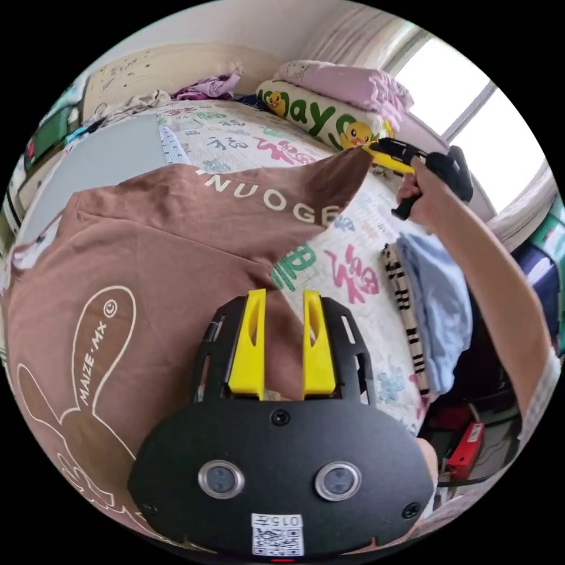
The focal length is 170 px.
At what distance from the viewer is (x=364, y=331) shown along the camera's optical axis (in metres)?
0.26

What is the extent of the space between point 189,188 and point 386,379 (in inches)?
19.15

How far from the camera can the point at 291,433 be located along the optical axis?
0.04 meters

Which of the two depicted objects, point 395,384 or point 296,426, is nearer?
point 296,426

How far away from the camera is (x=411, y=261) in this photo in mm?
300

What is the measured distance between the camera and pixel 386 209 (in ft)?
1.80

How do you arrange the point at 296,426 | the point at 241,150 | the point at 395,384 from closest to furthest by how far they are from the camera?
the point at 296,426 → the point at 395,384 → the point at 241,150

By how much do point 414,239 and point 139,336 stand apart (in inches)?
19.91

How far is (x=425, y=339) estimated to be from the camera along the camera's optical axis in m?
0.28

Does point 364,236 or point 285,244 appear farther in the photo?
point 364,236

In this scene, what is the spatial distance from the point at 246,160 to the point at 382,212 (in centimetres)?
48.0

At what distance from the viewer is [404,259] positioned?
0.31 metres

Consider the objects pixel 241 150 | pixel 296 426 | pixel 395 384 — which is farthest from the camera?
pixel 241 150

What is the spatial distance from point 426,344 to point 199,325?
44.0cm

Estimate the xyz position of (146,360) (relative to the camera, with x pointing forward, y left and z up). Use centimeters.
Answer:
(12.1, 13.7, -7.2)

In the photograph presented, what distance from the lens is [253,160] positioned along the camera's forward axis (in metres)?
0.35

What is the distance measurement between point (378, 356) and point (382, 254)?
241 millimetres

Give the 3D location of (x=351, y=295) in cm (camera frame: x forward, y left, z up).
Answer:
(27.5, -11.8, -1.3)

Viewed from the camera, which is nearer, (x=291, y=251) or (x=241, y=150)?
(x=291, y=251)

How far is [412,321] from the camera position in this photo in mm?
303

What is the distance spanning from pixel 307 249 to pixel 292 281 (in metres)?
0.07

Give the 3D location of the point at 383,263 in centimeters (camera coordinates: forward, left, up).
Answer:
(35.5, -24.0, 6.0)

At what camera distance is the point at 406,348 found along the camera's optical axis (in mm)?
290
